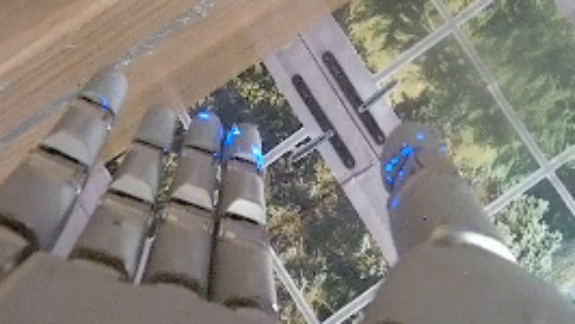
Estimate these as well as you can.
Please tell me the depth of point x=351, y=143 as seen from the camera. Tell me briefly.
Maybe 597 mm.
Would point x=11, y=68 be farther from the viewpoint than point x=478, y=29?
no
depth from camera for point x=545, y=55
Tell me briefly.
Around 609 mm.
